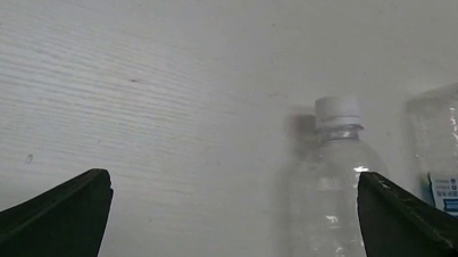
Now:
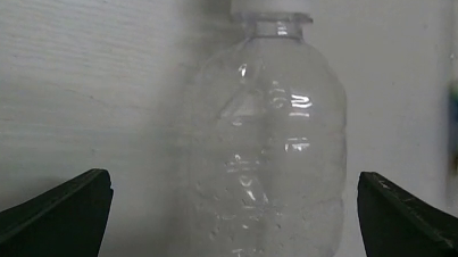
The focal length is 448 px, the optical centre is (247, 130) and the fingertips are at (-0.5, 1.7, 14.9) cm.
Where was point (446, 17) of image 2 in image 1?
[405, 127]
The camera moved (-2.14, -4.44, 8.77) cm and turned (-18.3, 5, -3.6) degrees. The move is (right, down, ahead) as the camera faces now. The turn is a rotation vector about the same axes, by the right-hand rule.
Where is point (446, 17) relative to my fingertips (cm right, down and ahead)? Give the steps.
Match in image 1: (405, 127)
Lens distortion: small
Corrected for the turn = (405, 127) rotated by (18.3, -5, 3.6) degrees = (373, -10)
Disparity in x = 373 - 446 = -73 px
Pixels from centre = 373 - 247 = 126 px
Depth = (focal length · move right - pixels from centre · move ahead) / disparity = (448 · (-2.14) - 126 · 8.77) / (-73) = (-958.72 - 1105.02) / (-73) = -2063.74 / (-73) = 28.3 cm
Right of the camera = (x - centre x) · depth / focal length = (446 - 247) · 28.3 / 448 = 12.6 cm
Down from the camera = (y - centre y) · depth / focal length = (17 - 130) · 28.3 / 448 = -7.1 cm
Offset = (right, down, depth) - fingertips = (12.6, -7.1, 28.3) - (-0.5, 1.7, 14.9) = (13.1, -8.8, 13.4) cm
Between the fingers? no
